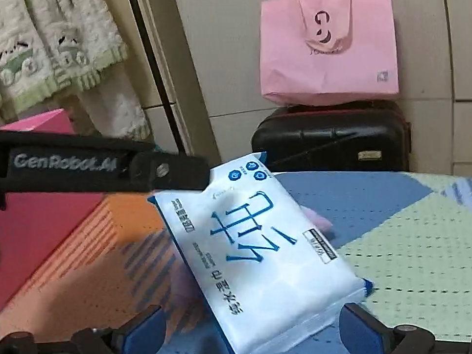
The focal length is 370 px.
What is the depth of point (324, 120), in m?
0.773
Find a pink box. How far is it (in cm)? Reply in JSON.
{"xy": [32, 203], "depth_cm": 28.6}
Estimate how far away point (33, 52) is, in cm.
78.9
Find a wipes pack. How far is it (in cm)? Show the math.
Position in the image: (257, 262)
Opposite edges: (197, 284), (313, 225)
Size in the image = √((313 − 197)² + (284 − 225)²) = 130 px
Actual size ≈ 6.9 cm
Distance = focal length × actual size ÷ size in the image = 370 × 6.9 ÷ 130 = 19.6 cm
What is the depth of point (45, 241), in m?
0.303
